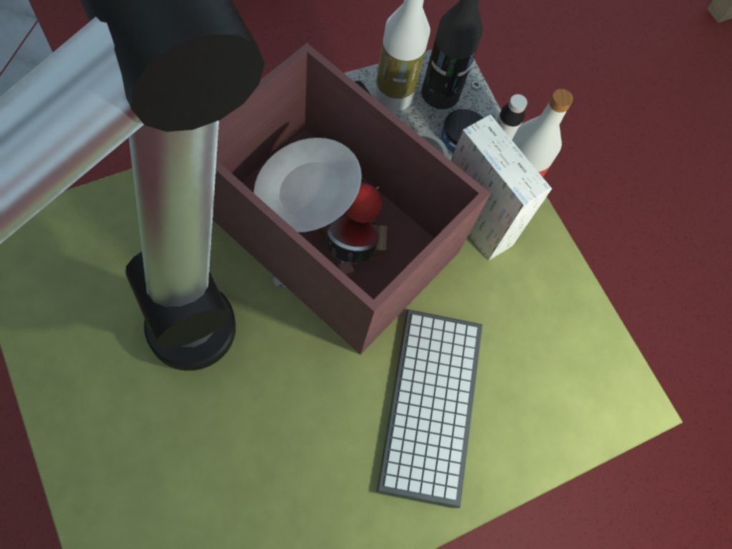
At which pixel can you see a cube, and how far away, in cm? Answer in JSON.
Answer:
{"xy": [347, 269], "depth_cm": 123.0}

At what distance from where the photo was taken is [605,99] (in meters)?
2.267

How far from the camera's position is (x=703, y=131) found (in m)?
2.257

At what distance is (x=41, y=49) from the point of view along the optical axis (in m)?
2.022

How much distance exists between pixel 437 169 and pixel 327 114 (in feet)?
0.803

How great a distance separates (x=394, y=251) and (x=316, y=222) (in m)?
0.183

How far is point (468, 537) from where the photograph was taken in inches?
68.56

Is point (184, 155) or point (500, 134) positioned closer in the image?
point (184, 155)

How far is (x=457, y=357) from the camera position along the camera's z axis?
1198mm

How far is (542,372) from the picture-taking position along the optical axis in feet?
4.004

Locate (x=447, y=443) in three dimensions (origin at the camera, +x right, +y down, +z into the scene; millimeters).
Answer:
(128, 266, 1143)

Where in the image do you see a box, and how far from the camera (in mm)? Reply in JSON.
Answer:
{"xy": [503, 183], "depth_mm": 1108}

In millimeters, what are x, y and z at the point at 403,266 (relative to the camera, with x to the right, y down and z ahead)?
(65, -13, 1265)

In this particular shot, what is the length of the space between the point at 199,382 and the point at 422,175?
48.5cm

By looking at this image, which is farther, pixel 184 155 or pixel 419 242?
pixel 419 242

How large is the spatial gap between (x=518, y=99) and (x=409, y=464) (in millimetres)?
655

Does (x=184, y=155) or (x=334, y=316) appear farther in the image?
(x=334, y=316)

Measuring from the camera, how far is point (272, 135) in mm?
1264

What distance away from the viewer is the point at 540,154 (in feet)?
3.766
